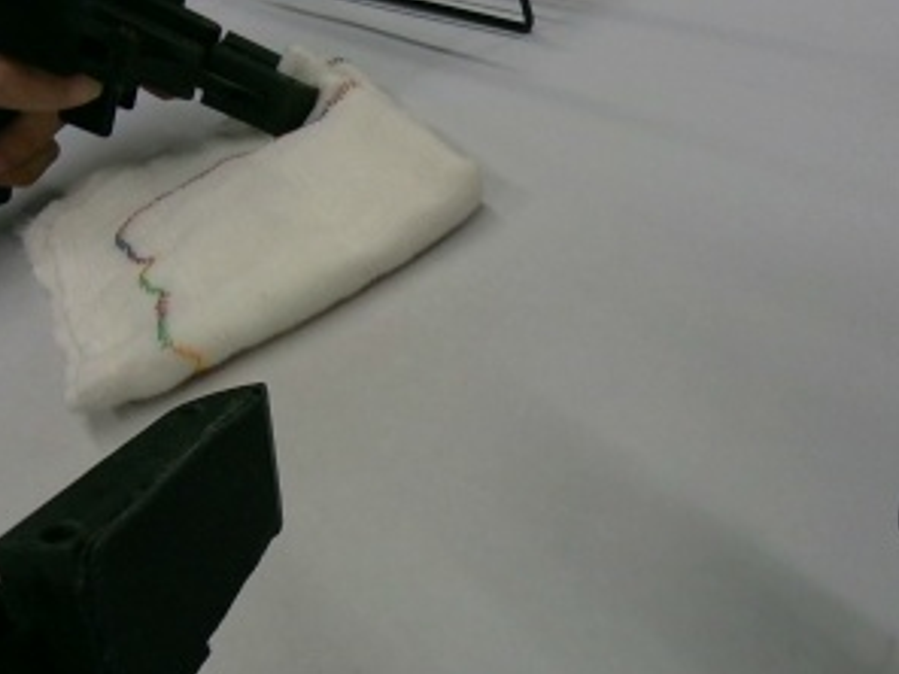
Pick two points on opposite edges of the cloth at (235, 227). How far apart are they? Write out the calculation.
Actual size ~ 13.8 cm
Edges: (58, 339), (408, 119)
Size in pixels = sqrt((408 - 58)**2 + (339 - 119)**2) = 413 px
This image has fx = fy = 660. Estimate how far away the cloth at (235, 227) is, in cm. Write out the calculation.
Depth = focal length * actual size / size in pixels = 660 * 13.8 / 413 = 22.1 cm
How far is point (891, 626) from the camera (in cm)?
12.5
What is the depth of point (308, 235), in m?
0.213
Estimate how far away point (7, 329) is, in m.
0.244
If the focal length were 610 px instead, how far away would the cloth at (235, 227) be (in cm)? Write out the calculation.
Depth = focal length * actual size / size in pixels = 610 * 13.8 / 413 = 20.4 cm
